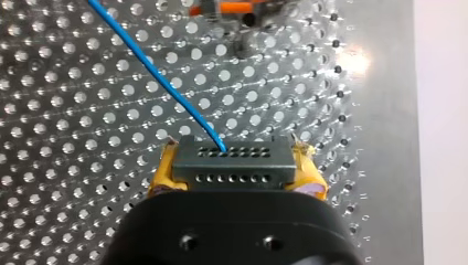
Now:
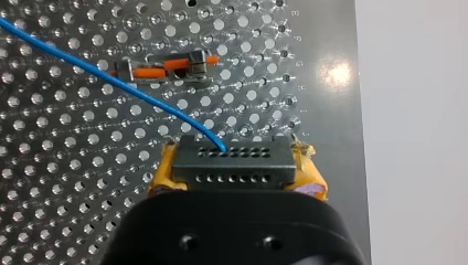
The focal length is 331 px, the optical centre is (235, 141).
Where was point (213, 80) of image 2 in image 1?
[257, 48]
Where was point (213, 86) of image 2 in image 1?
[257, 55]
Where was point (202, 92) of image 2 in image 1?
[245, 62]
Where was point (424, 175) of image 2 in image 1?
out of view
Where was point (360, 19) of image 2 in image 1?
out of view
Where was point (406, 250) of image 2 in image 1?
[459, 227]
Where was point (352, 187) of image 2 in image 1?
[405, 160]
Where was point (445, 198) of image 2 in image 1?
out of view
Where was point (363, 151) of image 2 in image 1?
[418, 122]
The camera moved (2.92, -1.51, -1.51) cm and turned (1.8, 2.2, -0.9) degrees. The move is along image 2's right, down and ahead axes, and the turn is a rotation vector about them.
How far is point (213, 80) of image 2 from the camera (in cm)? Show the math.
In image 1: (257, 48)
Lens distortion: small
Corrected for the turn = (257, 48) rotated by (-1.8, -2.2, 0.9) degrees = (245, 60)
Parallax in x = 245 - 213 = 32 px
Pixels from centre = 245 - 235 = 10 px
Depth = (focal length * move right - pixels from centre * move ahead) / parallax = (331 * 2.92 - 10 * (-1.51)) / 32 = (966.52 - (-15.1)) / 32 = 981.62 / 32 = 30.7 cm
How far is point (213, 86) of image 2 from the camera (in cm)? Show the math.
In image 1: (257, 55)
Lens distortion: small
Corrected for the turn = (257, 55) rotated by (-1.8, -2.2, 0.9) degrees = (245, 66)
Parallax in x = 245 - 213 = 32 px
Pixels from centre = 245 - 235 = 10 px
Depth = (focal length * move right - pixels from centre * move ahead) / parallax = (331 * 2.92 - 10 * (-1.51)) / 32 = (966.52 - (-15.1)) / 32 = 981.62 / 32 = 30.7 cm
